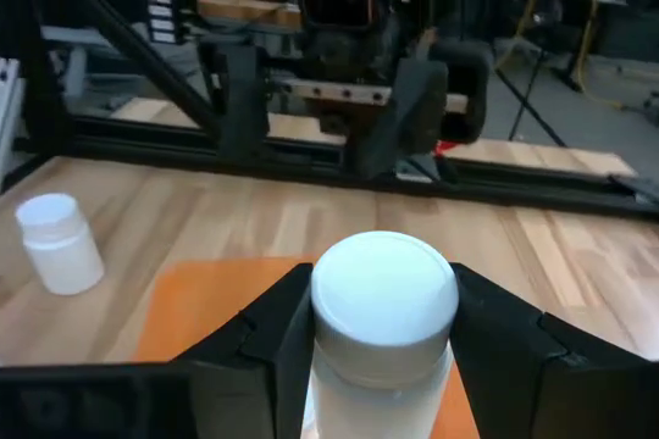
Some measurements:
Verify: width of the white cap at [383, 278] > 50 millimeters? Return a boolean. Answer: False
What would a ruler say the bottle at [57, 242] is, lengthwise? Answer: ~76 millimeters
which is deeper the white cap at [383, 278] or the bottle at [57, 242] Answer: The bottle
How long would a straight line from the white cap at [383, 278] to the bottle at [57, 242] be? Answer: ~277 millimeters
